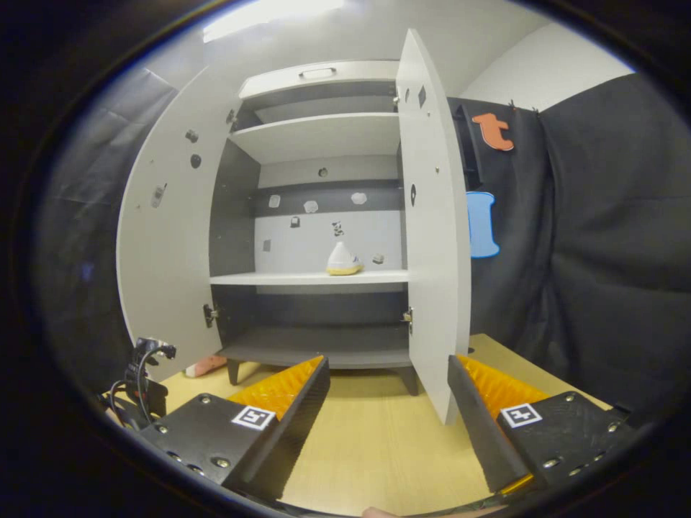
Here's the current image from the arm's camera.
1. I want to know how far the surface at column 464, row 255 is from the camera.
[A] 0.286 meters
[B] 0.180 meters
B
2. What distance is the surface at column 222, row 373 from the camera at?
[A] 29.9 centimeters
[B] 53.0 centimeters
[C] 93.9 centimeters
B
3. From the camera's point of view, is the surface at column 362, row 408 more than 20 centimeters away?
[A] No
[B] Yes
B
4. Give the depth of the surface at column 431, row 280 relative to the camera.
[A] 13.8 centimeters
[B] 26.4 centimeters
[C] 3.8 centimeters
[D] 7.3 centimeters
B
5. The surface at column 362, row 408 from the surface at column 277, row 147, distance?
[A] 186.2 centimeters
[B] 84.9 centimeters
B
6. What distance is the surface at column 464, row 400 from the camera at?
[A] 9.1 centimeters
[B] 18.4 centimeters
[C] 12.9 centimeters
A
